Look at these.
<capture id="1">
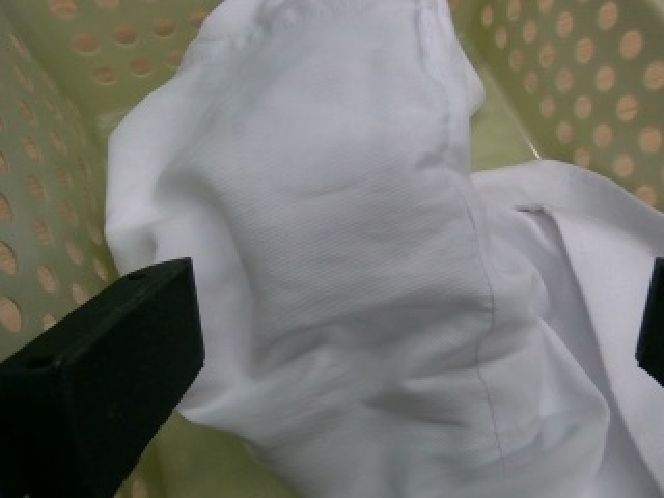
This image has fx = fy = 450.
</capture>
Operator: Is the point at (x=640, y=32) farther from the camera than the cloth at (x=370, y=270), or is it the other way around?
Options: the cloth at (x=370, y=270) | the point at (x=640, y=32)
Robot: the point at (x=640, y=32)
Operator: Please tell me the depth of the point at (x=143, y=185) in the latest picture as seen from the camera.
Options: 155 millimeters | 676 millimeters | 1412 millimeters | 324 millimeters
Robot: 155 millimeters
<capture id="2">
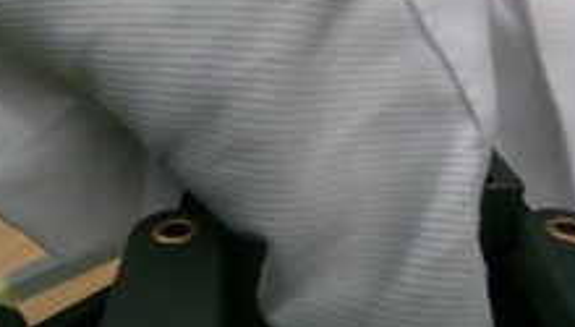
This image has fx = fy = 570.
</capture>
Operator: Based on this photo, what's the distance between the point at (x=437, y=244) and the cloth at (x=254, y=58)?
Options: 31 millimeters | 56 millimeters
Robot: 31 millimeters
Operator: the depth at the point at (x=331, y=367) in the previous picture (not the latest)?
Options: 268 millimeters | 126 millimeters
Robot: 126 millimeters
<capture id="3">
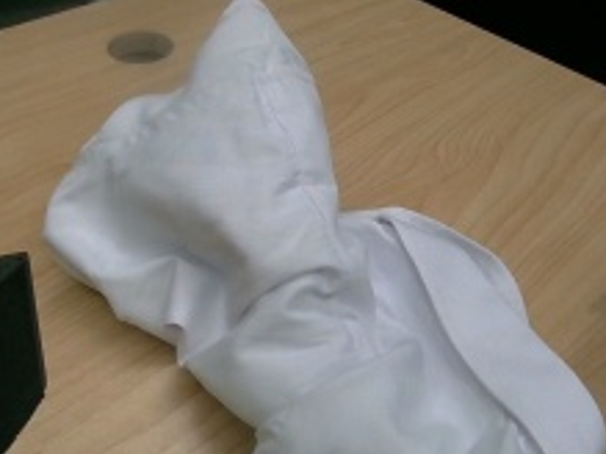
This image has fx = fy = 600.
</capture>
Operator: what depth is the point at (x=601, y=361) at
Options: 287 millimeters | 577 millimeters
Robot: 287 millimeters
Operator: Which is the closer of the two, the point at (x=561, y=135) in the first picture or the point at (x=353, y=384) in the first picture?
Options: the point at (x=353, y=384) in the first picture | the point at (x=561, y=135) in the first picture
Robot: the point at (x=353, y=384) in the first picture
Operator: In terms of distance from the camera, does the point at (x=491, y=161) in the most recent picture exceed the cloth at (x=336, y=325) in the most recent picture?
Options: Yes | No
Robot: Yes
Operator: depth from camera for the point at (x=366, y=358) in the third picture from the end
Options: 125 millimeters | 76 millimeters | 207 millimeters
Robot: 125 millimeters
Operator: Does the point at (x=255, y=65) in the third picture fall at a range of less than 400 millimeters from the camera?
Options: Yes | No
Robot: Yes
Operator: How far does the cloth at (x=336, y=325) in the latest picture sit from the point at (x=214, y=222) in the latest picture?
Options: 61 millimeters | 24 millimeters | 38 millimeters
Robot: 61 millimeters
